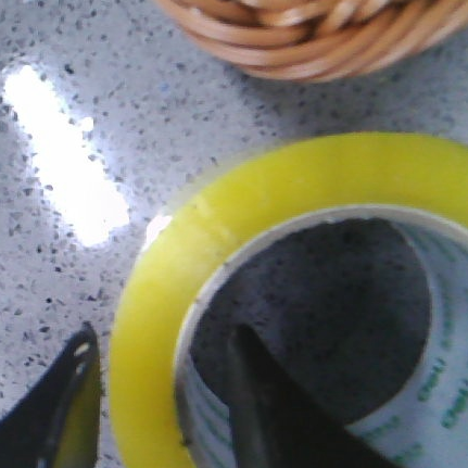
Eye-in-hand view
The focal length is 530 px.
sideways offset the brown basket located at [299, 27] vs gripper Right: 22 millimetres.
you're the gripper. is the tape less than 28 millimetres from your fingertips? No.
